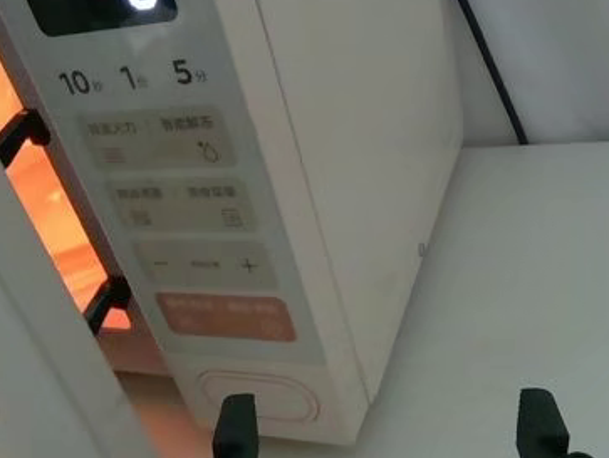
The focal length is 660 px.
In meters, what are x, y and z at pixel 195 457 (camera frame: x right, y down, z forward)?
(-0.052, 0.111, 0.331)

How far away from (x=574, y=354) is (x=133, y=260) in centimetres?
21.5

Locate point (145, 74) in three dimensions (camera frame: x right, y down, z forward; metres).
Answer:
(-0.050, -0.049, 0.214)

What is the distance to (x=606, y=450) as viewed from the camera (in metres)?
0.275

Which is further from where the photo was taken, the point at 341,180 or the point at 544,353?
the point at 544,353

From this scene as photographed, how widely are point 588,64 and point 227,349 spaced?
13.26 inches

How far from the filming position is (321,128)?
25.2cm

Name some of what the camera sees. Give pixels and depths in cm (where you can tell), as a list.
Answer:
- black cable (482, 41)
- control panel (180, 138): 22.4 cm
- orange-red key (225, 321): 27.1 cm
- wide cream button (264, 398)

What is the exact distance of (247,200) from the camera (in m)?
0.230

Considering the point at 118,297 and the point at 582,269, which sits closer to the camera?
the point at 118,297

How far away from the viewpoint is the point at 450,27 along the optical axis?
1.542ft

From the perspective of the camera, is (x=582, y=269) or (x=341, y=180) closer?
(x=341, y=180)

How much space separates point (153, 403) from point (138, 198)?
0.536ft

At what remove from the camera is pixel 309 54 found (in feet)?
0.791

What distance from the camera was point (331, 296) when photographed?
263mm

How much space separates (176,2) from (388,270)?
181 mm

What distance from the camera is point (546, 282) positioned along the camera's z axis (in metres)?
0.371

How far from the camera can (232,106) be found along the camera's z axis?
0.210 m
